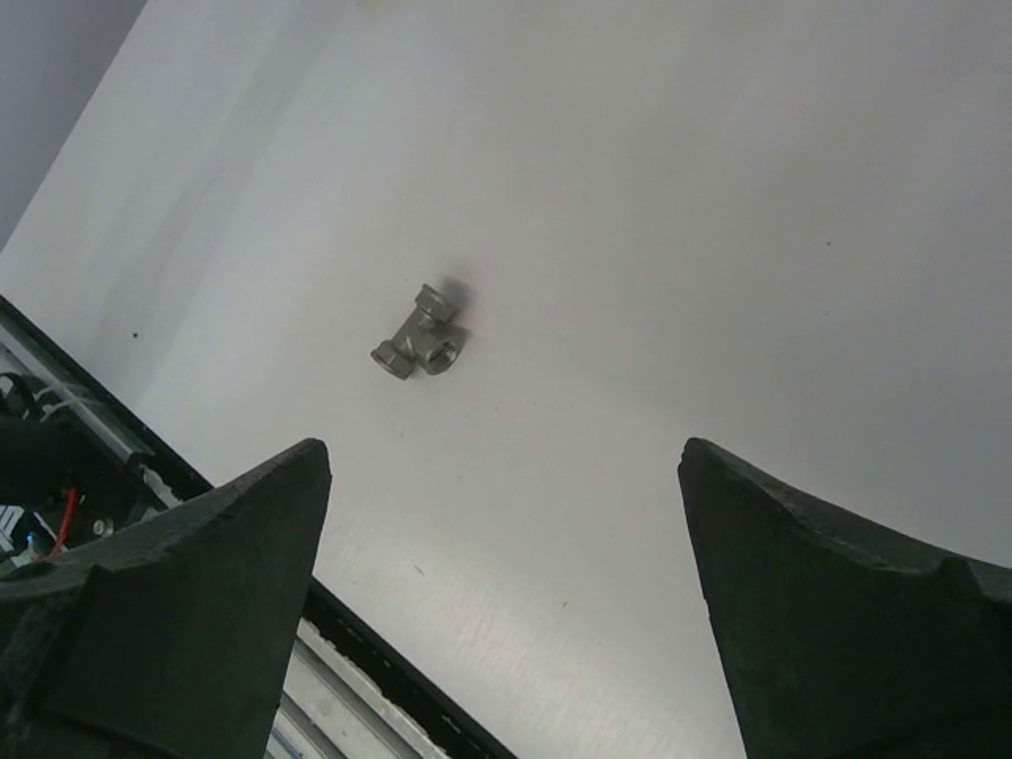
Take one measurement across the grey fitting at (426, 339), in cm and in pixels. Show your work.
True span ≈ 5.3 cm
Edges: (397, 377), (453, 304)
Span in the image = √((453 - 397)² + (377 - 304)²) = 92 px
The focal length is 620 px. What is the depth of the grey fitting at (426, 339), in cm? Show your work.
Distance = focal length · true span / span in the image = 620 · 5.3 / 92 = 35.7 cm
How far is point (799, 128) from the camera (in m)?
0.32
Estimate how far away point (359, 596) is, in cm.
35.2
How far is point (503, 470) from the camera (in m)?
0.34
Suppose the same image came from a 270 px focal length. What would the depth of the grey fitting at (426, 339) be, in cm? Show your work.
Distance = focal length · true span / span in the image = 270 · 5.3 / 92 = 15.6 cm
